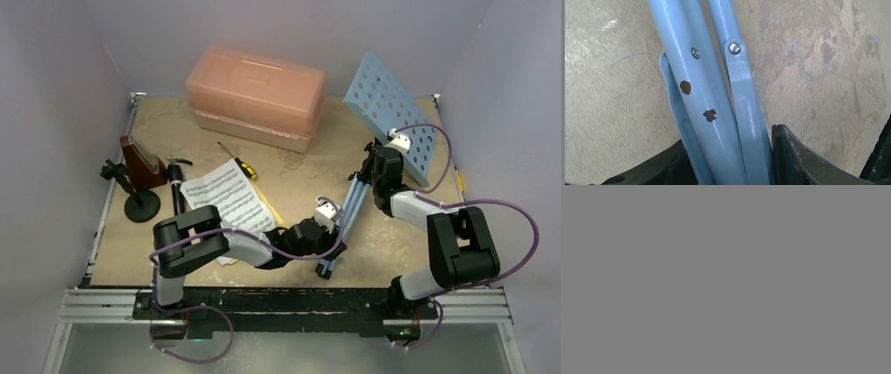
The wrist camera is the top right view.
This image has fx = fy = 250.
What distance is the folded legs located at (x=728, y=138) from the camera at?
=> 10.4cm
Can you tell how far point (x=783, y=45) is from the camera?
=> 20.7cm
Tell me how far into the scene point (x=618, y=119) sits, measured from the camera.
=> 15.7cm
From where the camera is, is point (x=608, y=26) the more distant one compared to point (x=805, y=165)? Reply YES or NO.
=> YES
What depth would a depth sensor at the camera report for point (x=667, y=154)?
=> 10.1cm
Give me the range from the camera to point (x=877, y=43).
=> 24.9cm
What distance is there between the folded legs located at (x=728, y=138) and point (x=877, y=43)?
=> 22.9cm
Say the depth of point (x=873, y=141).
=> 21.9cm
